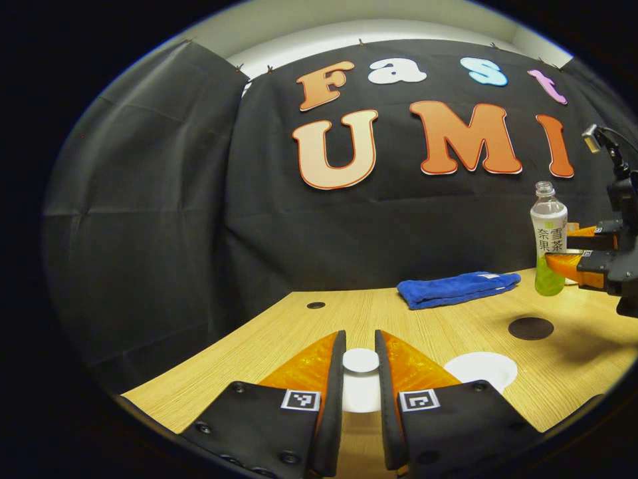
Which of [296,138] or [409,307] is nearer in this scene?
[409,307]

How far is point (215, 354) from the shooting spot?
338 mm

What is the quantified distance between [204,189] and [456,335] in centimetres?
93.5

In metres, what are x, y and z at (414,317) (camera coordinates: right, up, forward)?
(0.224, -0.218, 0.445)

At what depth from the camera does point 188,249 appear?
657 mm

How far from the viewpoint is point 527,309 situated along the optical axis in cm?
27.5

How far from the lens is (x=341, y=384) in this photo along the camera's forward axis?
0.268 ft

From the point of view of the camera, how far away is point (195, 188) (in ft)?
2.261

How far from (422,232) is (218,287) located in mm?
782

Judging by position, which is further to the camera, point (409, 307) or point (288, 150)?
point (288, 150)

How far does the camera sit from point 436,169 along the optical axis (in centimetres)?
56.9

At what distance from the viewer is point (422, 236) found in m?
0.627

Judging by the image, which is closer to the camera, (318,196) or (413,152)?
(413,152)

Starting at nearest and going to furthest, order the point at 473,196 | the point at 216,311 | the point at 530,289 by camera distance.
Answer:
the point at 530,289 → the point at 473,196 → the point at 216,311

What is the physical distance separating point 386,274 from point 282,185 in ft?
1.741

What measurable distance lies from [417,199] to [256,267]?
67.9 centimetres

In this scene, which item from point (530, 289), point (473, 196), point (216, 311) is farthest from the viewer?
point (216, 311)

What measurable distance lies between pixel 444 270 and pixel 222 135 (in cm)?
110.7

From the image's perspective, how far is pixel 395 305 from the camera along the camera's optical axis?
0.545 metres

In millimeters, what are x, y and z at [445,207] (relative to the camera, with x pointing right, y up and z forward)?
(397, 120, 581)

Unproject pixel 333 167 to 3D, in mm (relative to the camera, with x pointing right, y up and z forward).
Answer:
(43, 284, 706)

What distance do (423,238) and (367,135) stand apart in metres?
0.446

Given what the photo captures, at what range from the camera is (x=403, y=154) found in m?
0.605
